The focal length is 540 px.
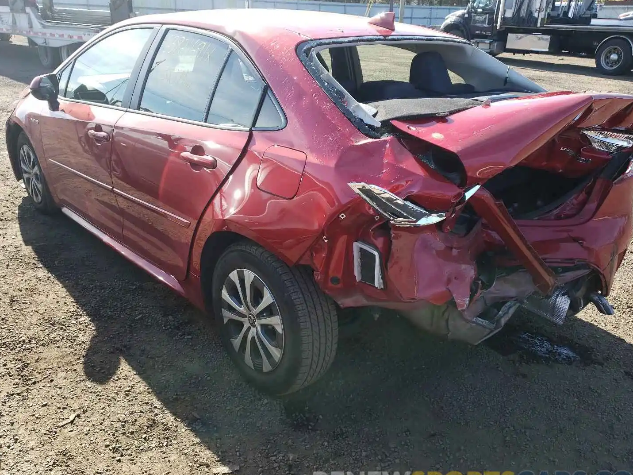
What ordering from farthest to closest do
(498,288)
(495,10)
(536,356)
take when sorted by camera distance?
(495,10), (536,356), (498,288)

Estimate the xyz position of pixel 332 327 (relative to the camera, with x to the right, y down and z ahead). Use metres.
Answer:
(0.07, 0.40, 2.37)

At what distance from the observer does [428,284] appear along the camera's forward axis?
80.7 inches

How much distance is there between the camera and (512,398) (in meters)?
2.69

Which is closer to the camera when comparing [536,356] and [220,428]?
[220,428]

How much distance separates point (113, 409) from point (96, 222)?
1.57 metres

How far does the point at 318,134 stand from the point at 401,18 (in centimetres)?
3226

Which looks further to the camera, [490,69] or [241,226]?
[490,69]

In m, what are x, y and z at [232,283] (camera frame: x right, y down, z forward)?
(-0.41, 0.22, 2.60)

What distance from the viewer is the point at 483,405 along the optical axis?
2.63 metres

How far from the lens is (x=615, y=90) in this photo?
38.7 feet

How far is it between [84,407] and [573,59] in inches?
827

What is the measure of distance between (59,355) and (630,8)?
3629cm

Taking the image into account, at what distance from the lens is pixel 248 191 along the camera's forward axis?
2.36 meters

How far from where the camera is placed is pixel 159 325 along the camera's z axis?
3192 millimetres

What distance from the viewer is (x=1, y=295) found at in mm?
3421

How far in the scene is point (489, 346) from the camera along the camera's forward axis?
3089 millimetres

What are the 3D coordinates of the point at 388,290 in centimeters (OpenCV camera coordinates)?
(28, 20, 208)

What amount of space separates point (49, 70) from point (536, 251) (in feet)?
43.2

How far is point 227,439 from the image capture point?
2.38 metres

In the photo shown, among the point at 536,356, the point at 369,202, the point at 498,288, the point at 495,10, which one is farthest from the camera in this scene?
the point at 495,10

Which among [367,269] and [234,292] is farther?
[234,292]

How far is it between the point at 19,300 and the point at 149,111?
1.48 metres
